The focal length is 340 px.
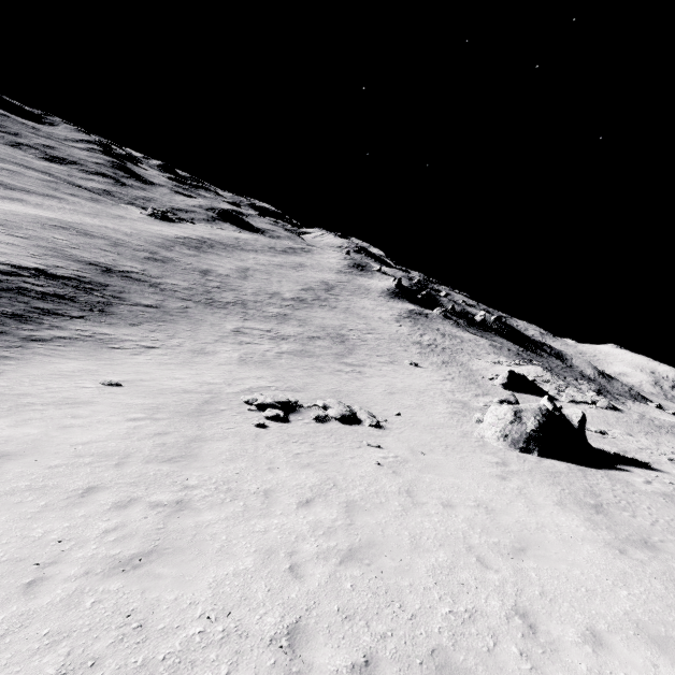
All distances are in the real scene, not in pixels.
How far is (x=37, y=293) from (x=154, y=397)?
16.6m

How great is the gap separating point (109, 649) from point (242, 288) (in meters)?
52.9

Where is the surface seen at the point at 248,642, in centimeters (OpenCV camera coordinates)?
(-129, 445, 499)

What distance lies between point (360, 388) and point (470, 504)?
1491 cm

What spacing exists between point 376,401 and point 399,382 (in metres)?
8.94

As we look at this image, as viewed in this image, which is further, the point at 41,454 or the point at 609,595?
the point at 41,454

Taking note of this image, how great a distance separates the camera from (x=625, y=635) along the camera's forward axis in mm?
6021

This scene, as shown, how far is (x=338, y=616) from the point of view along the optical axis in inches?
222

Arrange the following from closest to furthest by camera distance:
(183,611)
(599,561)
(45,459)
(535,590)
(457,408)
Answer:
(183,611), (535,590), (599,561), (45,459), (457,408)

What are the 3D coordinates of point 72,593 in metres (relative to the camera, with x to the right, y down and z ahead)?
(-4.19, 4.06, 5.43)

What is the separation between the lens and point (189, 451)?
1095 centimetres

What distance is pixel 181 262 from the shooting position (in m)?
56.5

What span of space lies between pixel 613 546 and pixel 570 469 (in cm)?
668

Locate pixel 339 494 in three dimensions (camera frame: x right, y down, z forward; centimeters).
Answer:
(5, 442, 959)

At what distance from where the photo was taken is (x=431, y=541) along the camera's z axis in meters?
8.06

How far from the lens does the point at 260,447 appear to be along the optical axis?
1215 cm

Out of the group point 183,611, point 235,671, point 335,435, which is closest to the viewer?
point 235,671

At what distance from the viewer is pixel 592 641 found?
5.83 meters

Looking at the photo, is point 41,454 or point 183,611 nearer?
point 183,611

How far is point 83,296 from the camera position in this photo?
91.2 ft

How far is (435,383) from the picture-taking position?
34.0m

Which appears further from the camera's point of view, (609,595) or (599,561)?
(599,561)

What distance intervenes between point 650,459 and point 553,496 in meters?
13.4
